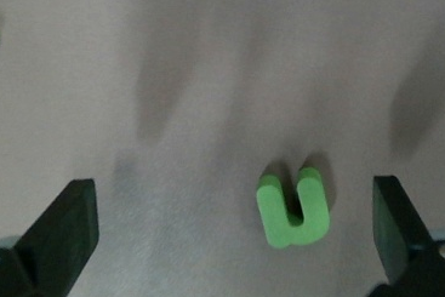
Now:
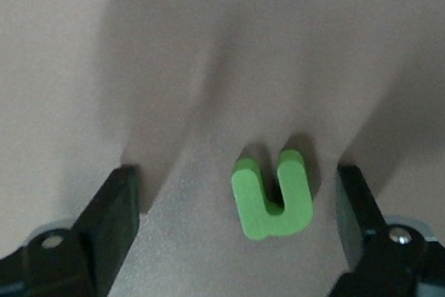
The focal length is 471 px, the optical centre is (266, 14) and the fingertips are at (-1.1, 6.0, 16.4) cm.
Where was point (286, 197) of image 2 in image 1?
[305, 210]
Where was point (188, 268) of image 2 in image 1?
[217, 273]
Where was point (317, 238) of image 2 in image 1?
[333, 246]
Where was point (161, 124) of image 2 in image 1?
[193, 141]
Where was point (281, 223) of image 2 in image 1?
[301, 233]
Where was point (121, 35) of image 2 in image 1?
[157, 64]
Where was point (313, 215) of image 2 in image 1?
[330, 226]
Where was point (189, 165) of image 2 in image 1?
[218, 180]
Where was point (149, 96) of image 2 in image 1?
[182, 118]
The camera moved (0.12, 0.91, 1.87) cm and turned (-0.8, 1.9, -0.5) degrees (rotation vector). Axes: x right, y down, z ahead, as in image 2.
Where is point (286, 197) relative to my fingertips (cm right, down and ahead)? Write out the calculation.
In image 1: (305, 210)
Lens distortion: small
Corrected for the turn = (305, 210) rotated by (0.8, -1.9, 0.5) degrees = (287, 202)
Disparity in y = 202 − 197 = 5 px, too small to triangulate
Estimated depth ≈ 14.3 cm
Right of the camera = (x − centre x) × depth ÷ focal length = (286 − 266) × 14.3 ÷ 471 = 0.6 cm
Down from the camera = (y − centre y) × depth ÷ focal length = (197 − 14) × 14.3 ÷ 471 = 5.6 cm
From the fingertips = (right, down, depth) − fingertips = (0.6, 5.6, 14.3) − (-1.1, 6.0, 16.4) = (1.7, -0.4, -2.1) cm
Would the fingertips close on that exact spot? yes
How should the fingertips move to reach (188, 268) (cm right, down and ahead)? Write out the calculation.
In image 1: (217, 273)
Lens distortion: small
Corrected for the turn = (217, 273) rotated by (0.8, -1.9, 0.5) degrees = (199, 265)
Disparity in x = 199 − 188 = 11 px
Pixels from centre = 199 − 266 = -67 px
Depth = (focal length × move right − pixels from centre × move ahead) ÷ disparity = (471 × 0.12 − (-67) × 1.87) ÷ 11 = (56.52 − (-125.29)) ÷ 11 = 181.81 ÷ 11 = 16.5 cm
Right of the camera = (x − centre x) × depth ÷ focal length = (188 − 266) × 16.5 ÷ 471 = -2.7 cm
Down from the camera = (y − centre y) × depth ÷ focal length = (268 − 14) × 16.5 ÷ 471 = 8.9 cm
From the fingertips = (right, down, depth) − fingertips = (-2.7, 8.9, 16.5) − (-1.1, 6.0, 16.4) = (-1.6, 2.9, 0.1) cm
Would the fingertips close on that exact spot? no
